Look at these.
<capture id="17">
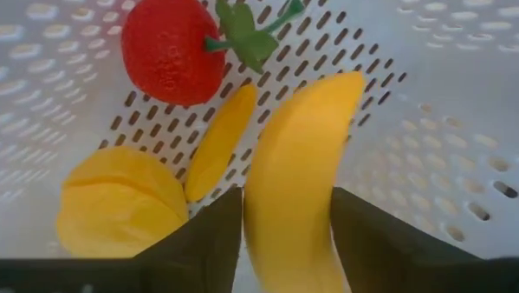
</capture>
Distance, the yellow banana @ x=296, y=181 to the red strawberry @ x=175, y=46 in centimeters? About 6.3 centimetres.
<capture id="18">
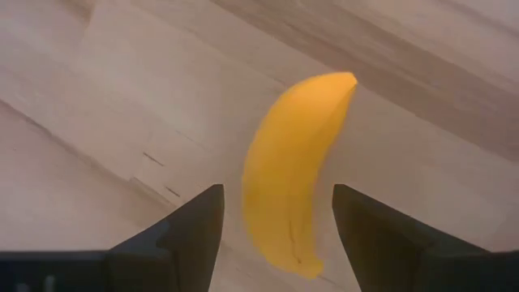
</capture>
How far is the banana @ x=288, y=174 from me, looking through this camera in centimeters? Estimated at 11.4 centimetres.
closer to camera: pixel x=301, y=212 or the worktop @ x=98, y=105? pixel x=301, y=212
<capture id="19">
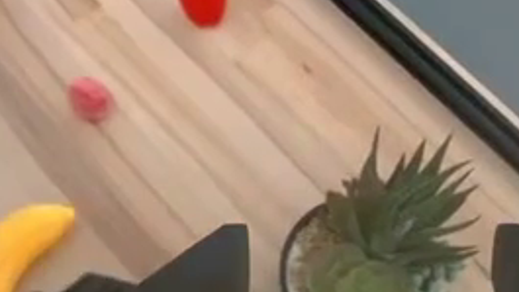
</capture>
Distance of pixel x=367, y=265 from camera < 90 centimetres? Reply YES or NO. YES.
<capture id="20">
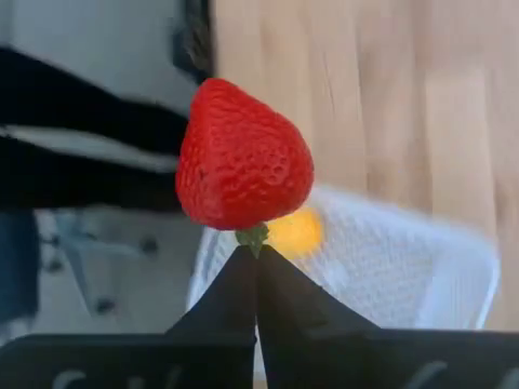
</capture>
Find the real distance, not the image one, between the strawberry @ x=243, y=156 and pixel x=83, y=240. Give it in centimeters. approx 150.6 centimetres
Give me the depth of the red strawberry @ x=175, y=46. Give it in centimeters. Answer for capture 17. 9.9 centimetres.
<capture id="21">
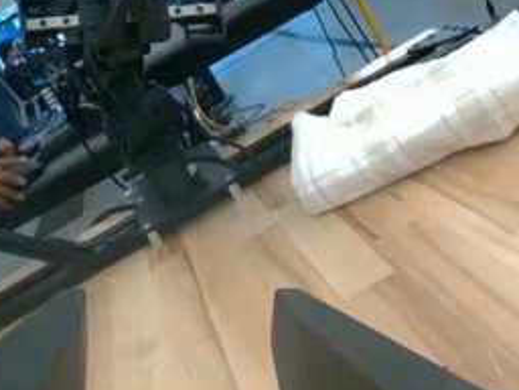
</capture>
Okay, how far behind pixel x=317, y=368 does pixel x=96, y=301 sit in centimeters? About 59.6 centimetres.
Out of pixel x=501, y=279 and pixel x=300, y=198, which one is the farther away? pixel x=300, y=198
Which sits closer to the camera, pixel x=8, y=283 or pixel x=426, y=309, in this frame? That's pixel x=426, y=309.
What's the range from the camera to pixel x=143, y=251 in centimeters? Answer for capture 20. Roughly 130.5 centimetres.
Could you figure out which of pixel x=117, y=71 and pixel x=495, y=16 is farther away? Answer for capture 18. Pixel x=117, y=71, it's more distant.
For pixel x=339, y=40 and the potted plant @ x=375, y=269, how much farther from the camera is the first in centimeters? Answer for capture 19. Just about 16.0 centimetres.
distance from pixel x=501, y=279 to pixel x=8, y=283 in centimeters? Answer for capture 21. Just about 62.3 centimetres.
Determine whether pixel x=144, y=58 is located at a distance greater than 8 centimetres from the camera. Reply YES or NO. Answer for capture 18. YES.
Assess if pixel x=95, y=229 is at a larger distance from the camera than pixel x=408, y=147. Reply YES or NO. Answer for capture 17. NO.
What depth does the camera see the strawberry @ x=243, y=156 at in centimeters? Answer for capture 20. Estimated at 8.5 centimetres.
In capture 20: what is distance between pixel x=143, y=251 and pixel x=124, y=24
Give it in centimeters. Somewhere around 89.4 centimetres.
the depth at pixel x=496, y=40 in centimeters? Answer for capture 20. Close to 28.9 centimetres.
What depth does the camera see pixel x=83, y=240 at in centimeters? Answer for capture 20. Approximately 138.7 centimetres.
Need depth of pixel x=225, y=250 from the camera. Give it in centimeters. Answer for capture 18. Approximately 15.0 centimetres.
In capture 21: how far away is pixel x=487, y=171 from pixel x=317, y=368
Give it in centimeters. Looks like 49.0 centimetres.
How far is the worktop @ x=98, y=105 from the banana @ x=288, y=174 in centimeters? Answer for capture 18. Best guess: 12.2 centimetres.
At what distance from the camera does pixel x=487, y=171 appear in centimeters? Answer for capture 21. The depth is 55.2 centimetres.
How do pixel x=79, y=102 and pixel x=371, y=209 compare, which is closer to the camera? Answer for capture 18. Closer: pixel x=371, y=209
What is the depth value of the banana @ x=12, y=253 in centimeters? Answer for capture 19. That's 43.5 centimetres.
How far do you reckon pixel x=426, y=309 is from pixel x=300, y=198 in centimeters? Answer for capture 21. roughly 20.7 centimetres
